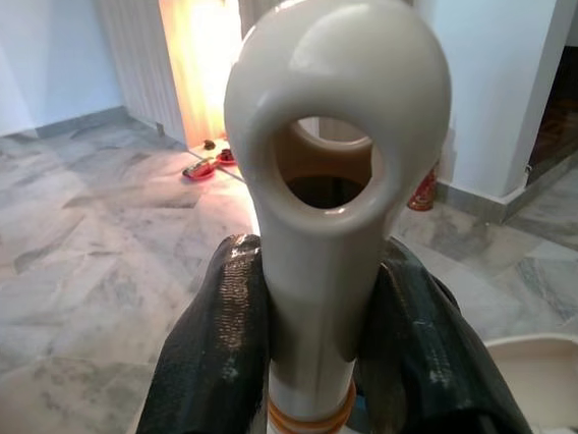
(1) Along the viewing direction, how far away is the point at [109, 280]? Use a full sentence.
Solution: The camera's distance to the point at [109, 280] comes out to 129.5 cm.
(2) Depth check: which is nearer the camera, the point at [539, 321] or the point at [286, 330]? Use a full sentence.
Solution: In the comparison between the point at [539, 321] and the point at [286, 330], the closer to the camera is the point at [286, 330].
(3) Say whether the point at [224, 289] sits closer to the lens than the point at [60, 432] does. True or false?
Solution: True
(4) Kindly provide the distance between the point at [289, 306] and the point at [60, 432]. Use a full sentence.
Solution: The distance separating the point at [289, 306] and the point at [60, 432] is roughly 104.9 cm.
(5) Tell me the depth offset from the point at [289, 306] to the point at [78, 310]. Use a full sentence.
Solution: The front-to-back separation from the point at [289, 306] back to the point at [78, 310] is 111.7 cm.
